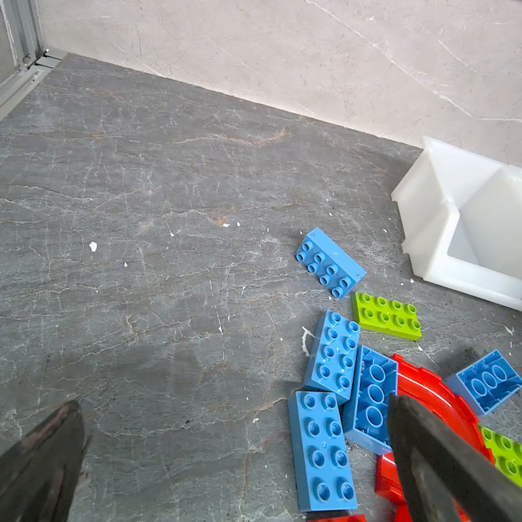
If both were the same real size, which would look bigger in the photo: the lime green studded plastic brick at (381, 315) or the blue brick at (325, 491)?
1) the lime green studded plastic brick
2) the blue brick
2)
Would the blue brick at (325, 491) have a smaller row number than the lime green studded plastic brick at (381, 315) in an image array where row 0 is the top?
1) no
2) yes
1)
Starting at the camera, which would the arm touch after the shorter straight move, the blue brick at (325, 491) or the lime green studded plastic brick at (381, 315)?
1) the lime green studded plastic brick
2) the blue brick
2)
